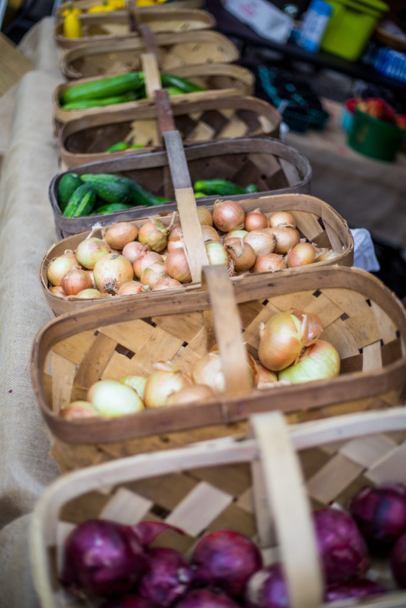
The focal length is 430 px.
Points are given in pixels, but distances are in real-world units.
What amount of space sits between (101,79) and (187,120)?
539mm

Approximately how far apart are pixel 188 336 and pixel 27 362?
0.47 meters

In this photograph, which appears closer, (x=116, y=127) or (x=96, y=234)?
(x=96, y=234)

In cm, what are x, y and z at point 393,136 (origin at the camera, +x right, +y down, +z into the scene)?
(123, -108, 276)

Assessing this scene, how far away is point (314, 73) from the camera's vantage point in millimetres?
5293

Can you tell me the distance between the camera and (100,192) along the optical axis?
146 cm

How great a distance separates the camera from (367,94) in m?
3.10

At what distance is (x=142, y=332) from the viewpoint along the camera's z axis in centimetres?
91

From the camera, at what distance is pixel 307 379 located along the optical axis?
0.87 metres

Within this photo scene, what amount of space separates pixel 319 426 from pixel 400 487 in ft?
0.69

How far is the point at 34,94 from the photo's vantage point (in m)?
2.54

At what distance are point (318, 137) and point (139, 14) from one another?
138 centimetres

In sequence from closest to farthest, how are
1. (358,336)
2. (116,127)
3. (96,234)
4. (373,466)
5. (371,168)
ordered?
1. (373,466)
2. (358,336)
3. (96,234)
4. (116,127)
5. (371,168)

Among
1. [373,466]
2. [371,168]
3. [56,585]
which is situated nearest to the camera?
[56,585]

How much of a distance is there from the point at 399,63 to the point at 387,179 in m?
0.99

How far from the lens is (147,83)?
1637 millimetres

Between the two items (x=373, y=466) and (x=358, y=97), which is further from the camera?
(x=358, y=97)

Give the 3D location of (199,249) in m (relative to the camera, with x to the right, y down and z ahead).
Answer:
(-0.01, -0.12, 0.93)

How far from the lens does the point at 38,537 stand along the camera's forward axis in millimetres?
546

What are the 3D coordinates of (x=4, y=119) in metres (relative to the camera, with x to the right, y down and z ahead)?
(-1.25, -1.16, 2.69)

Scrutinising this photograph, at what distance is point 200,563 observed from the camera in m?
0.64

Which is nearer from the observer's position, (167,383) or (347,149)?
(167,383)

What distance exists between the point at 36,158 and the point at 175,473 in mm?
1874
